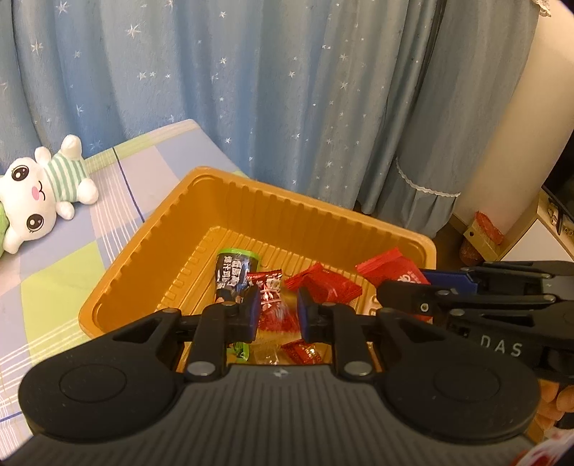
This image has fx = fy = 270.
The orange ribbed plastic tray at (294, 201) appears at a camera distance of 263mm.
The surface at (272, 76) and the checked bedsheet at (108, 222) differ in depth, and the closer of them is the checked bedsheet at (108, 222).
The segment joining the small red candy at (302, 352) and the orange ribbed plastic tray at (294, 201) has a length of 142mm.
The camera is separated from the small red candy at (302, 352) by 209mm.
The camera is separated from the surface at (216, 338) by 75mm.
